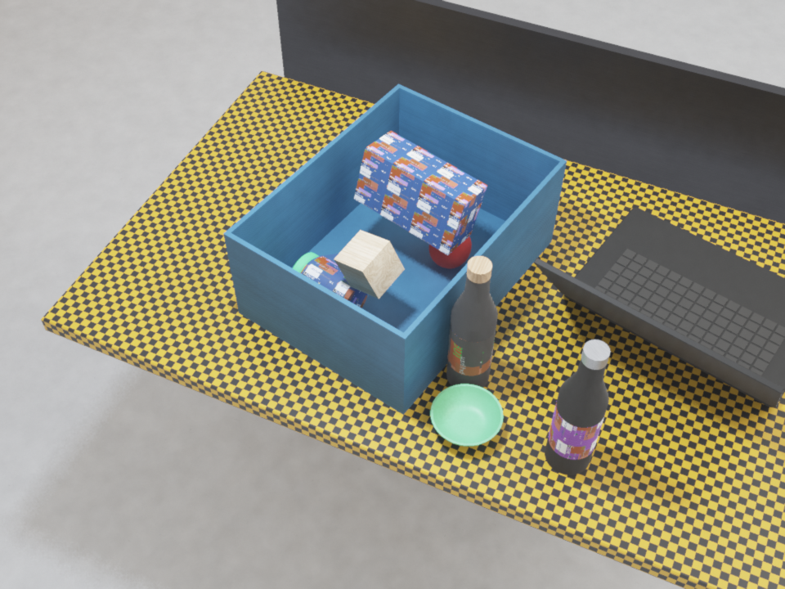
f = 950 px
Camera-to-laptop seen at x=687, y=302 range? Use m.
1.40 m

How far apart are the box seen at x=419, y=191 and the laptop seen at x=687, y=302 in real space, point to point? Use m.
0.43 m

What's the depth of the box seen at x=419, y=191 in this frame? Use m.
1.33 m

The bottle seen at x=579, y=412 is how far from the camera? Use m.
1.12 m

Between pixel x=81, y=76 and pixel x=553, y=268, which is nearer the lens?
Pixel x=553, y=268

